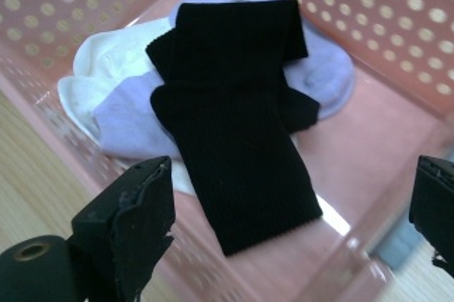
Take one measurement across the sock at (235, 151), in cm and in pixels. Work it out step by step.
Real size: about 16.6 cm
Opposite edges: (220, 6), (246, 248)
Apparent size = sqrt((246 - 220)^2 + (248 - 6)^2) = 243 px
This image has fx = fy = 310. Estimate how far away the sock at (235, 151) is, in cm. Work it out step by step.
Depth = focal length * real size / apparent size = 310 * 16.6 / 243 = 21.2 cm
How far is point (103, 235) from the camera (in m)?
0.063
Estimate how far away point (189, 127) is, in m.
0.209
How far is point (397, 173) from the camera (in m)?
0.217
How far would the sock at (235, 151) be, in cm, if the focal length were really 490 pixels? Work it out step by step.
Depth = focal length * real size / apparent size = 490 * 16.6 / 243 = 33.5 cm
